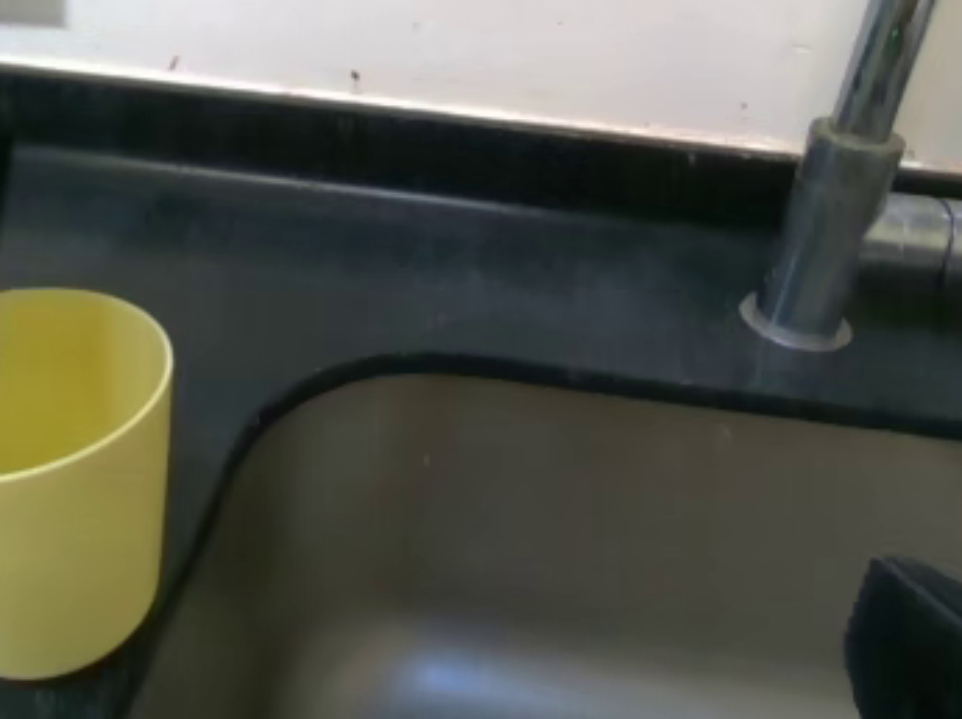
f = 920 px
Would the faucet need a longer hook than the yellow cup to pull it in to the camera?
Yes
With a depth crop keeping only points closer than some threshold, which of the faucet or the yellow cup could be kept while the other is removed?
The yellow cup
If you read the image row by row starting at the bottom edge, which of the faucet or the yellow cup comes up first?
The yellow cup
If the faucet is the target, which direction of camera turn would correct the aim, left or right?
Right
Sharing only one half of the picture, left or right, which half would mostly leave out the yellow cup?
Right
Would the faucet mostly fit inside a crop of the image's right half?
Yes
